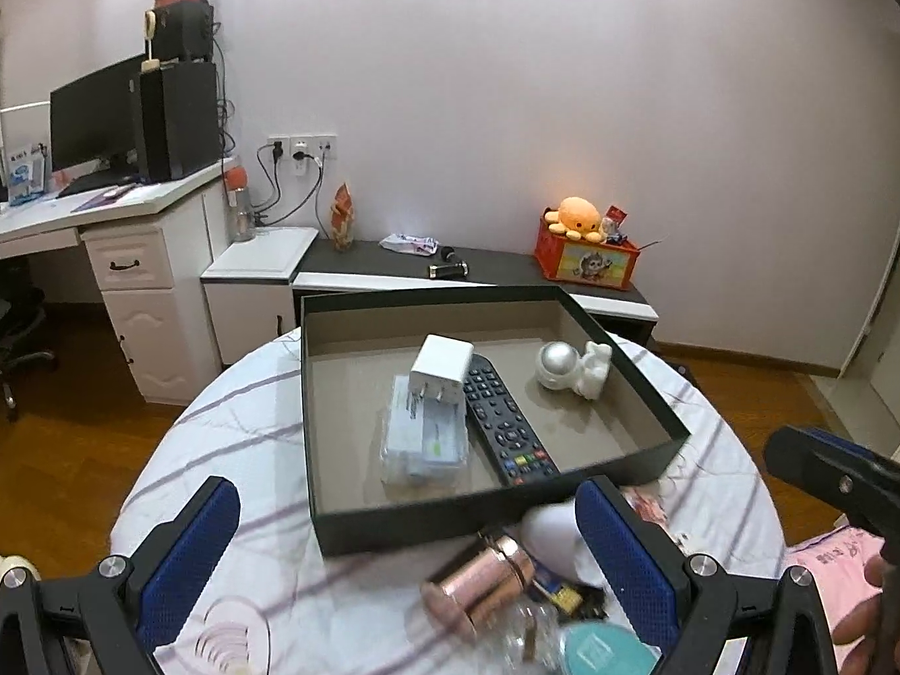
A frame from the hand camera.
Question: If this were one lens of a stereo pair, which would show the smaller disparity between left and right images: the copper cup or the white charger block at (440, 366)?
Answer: the white charger block

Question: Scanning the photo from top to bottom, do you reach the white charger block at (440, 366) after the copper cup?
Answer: no

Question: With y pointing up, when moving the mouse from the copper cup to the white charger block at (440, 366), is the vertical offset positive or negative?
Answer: positive

